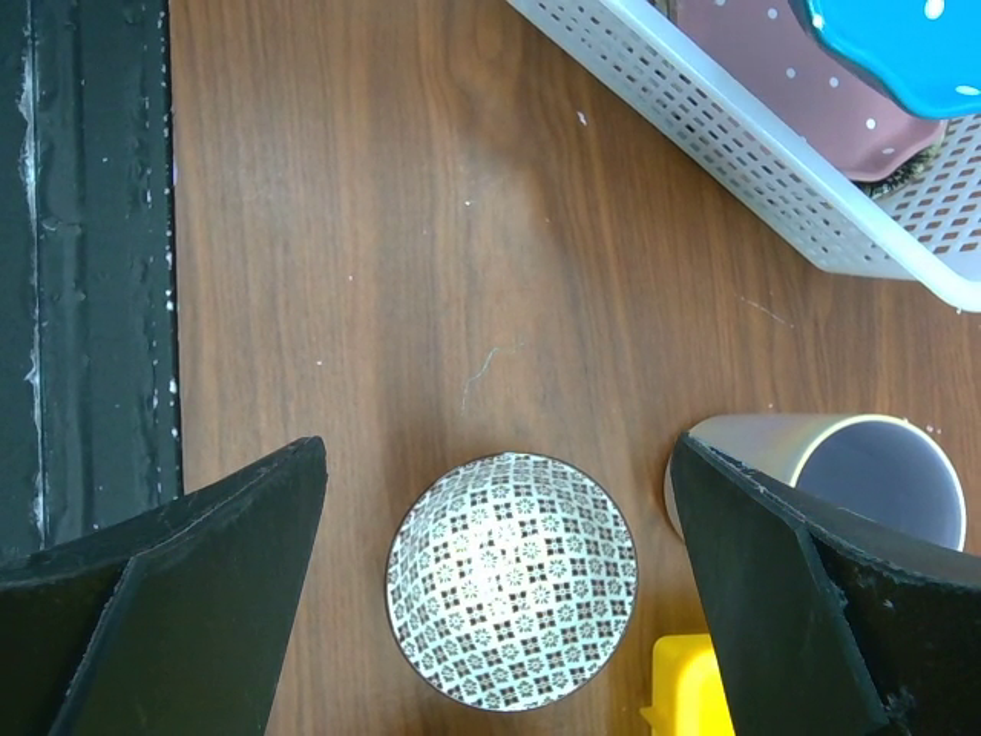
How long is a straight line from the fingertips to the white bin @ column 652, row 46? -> 22.6 centimetres
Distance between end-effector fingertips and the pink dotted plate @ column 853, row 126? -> 34.0 centimetres
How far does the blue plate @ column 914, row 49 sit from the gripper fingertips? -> 21.1 centimetres
